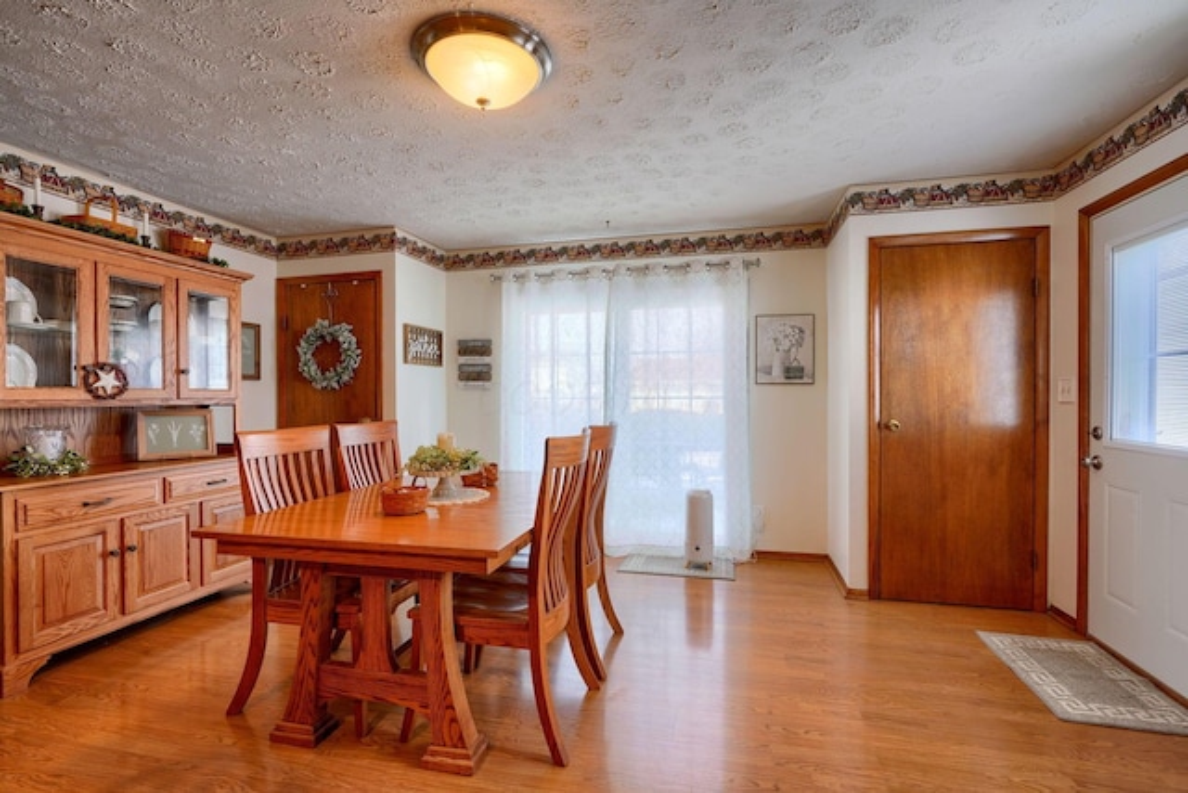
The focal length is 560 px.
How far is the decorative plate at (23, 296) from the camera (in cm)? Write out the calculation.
Opposite edges: (6, 275), (34, 317)
Real span: about 21.2 cm
Span in pixels = sqrt((34 - 6)^2 + (317 - 275)^2) = 50 px
Distance = focal length * real span / span in pixels = 560 * 21.2 / 50 = 237.4 cm
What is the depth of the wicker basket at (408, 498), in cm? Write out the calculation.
Opposite edges: (380, 500), (428, 500)
Real span: about 16.8 cm
Span in pixels = 428 - 380 = 48 px
Distance = focal length * real span / span in pixels = 560 * 16.8 / 48 = 196.0 cm
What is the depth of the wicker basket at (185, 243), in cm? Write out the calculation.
Opposite edges: (164, 239), (210, 251)
Real span: about 26.7 cm
Span in pixels = sqrt((210 - 164)^2 + (251 - 239)^2) = 48 px
Distance = focal length * real span / span in pixels = 560 * 26.7 / 48 = 311.5 cm
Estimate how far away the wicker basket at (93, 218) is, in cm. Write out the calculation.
Opposite edges: (59, 218), (137, 238)
Real span: about 40.9 cm
Span in pixels = sqrt((137 - 59)^2 + (238 - 218)^2) = 81 px
Distance = focal length * real span / span in pixels = 560 * 40.9 / 81 = 282.8 cm
